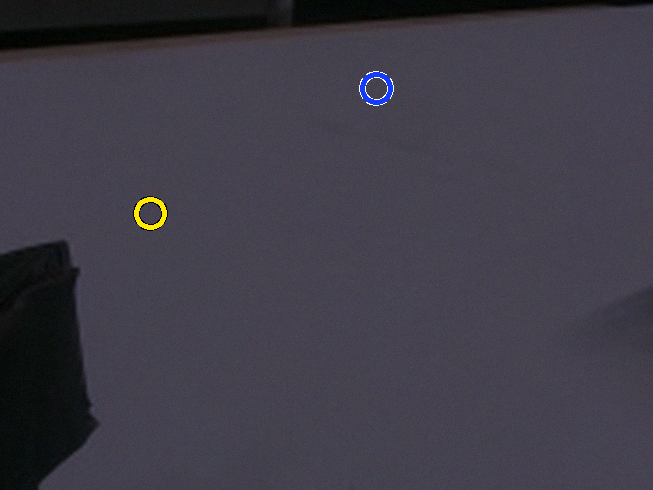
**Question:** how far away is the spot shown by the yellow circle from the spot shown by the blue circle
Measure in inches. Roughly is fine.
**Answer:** 7 in

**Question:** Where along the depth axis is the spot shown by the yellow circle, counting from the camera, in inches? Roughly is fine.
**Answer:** 10 in

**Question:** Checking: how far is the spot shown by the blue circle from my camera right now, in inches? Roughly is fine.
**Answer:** 15 in

